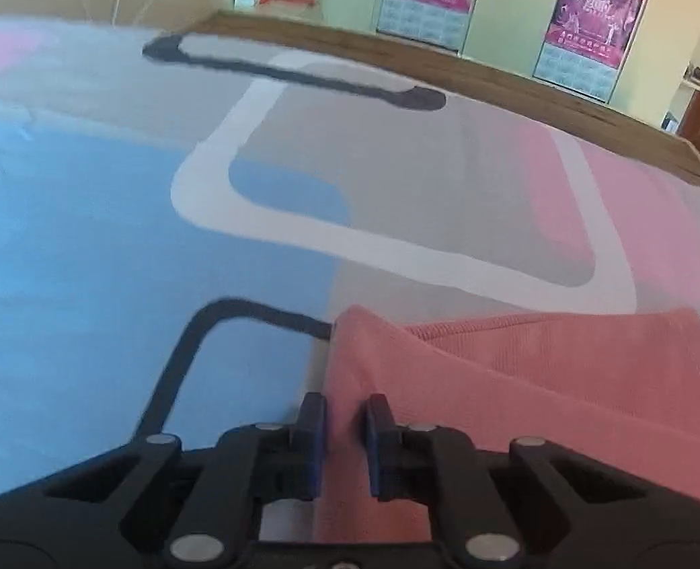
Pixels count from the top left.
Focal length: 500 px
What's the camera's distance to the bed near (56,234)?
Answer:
199 mm.
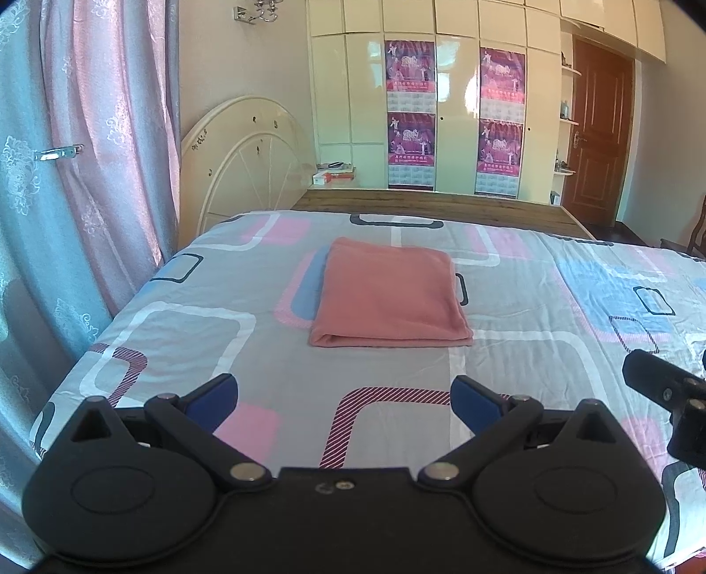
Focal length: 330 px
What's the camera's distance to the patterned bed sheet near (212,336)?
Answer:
490 mm.
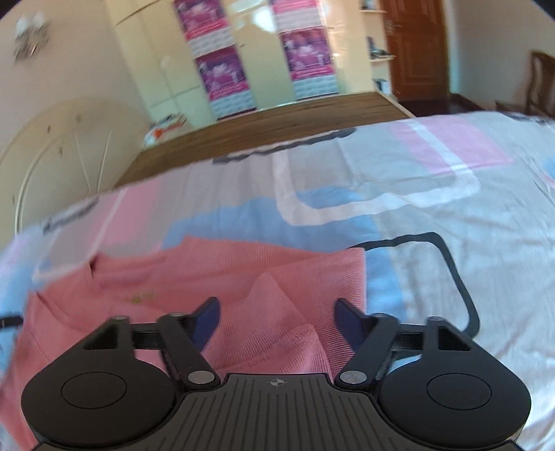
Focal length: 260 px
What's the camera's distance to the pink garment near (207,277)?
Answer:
234 mm.
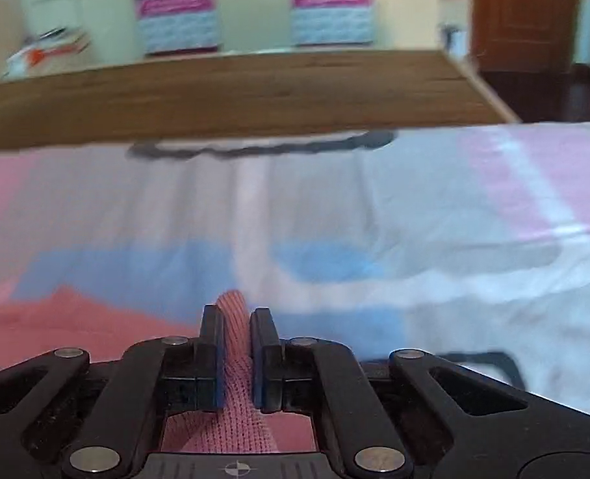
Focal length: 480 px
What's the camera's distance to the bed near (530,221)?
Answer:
318 mm.
